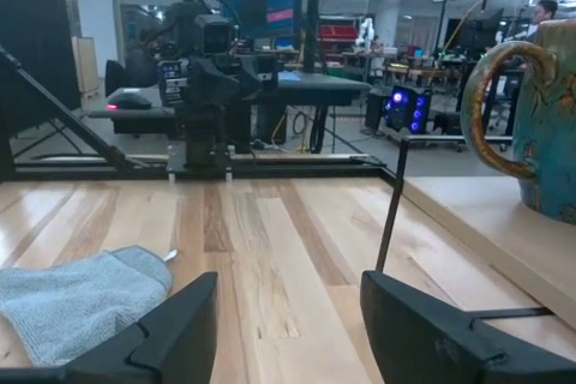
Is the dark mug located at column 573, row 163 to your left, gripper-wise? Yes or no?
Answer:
No.
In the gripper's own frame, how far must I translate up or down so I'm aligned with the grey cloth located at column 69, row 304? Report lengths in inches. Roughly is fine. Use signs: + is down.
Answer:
6
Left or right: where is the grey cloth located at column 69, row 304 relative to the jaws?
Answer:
left
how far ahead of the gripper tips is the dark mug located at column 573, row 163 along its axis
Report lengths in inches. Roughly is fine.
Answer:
5
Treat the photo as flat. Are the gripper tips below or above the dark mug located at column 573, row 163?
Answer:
Below.
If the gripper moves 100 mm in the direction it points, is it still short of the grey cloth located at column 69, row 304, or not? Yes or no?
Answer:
Yes.
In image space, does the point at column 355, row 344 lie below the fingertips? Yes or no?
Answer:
Yes.
